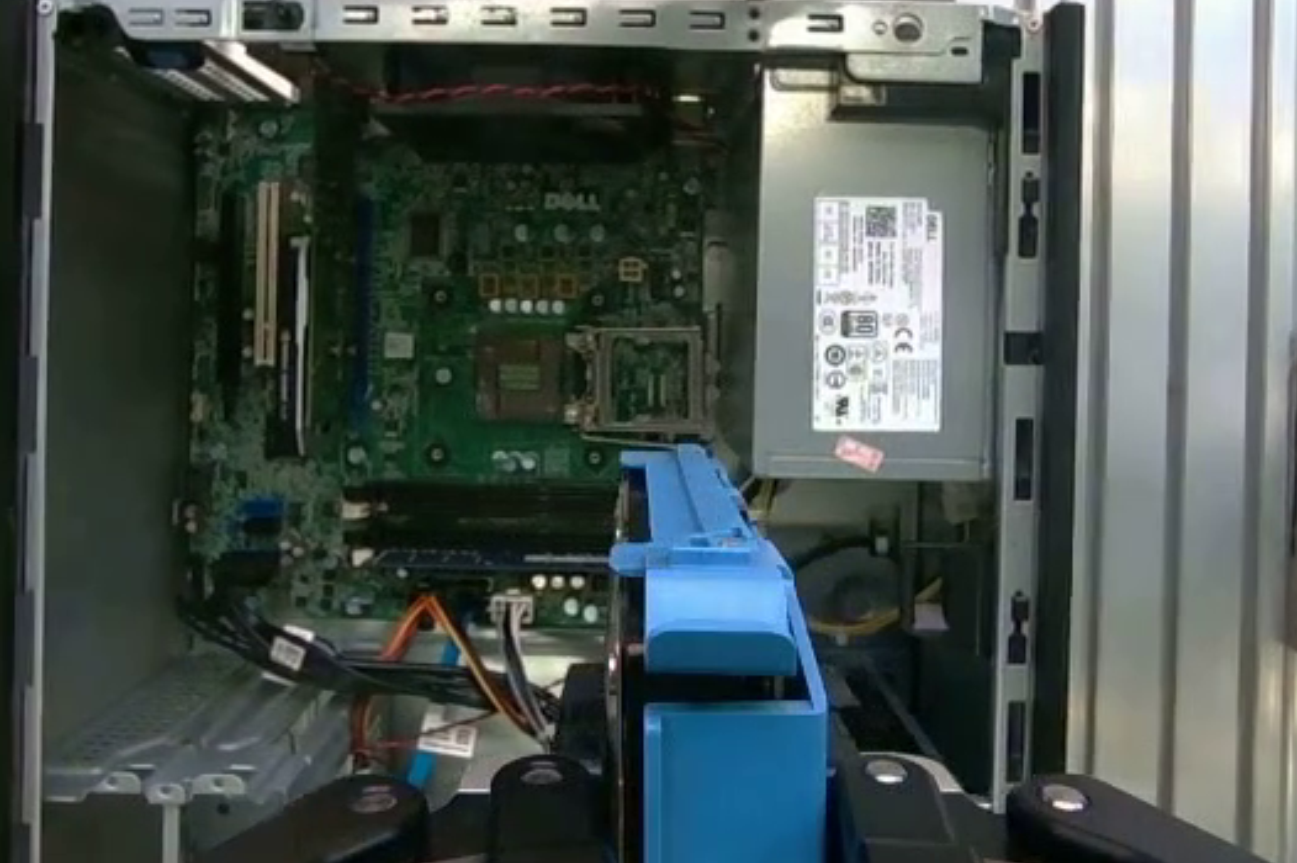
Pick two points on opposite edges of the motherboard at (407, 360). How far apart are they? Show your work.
Real size ≈ 24.6 cm
Edge pixels: (196, 351), (711, 374)
Apparent size = sqrt((711 - 196)^2 + (374 - 351)^2) = 516 px
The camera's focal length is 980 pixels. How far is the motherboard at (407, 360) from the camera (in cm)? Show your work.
Distance from the camera = focal length * real size / apparent size = 980 * 24.6 / 516 = 46.7 cm
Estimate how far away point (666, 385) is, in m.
0.464
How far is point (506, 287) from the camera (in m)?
0.465
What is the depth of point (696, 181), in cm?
46.3
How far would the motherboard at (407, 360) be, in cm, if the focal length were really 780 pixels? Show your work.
Distance from the camera = focal length * real size / apparent size = 780 * 24.6 / 516 = 37.2 cm
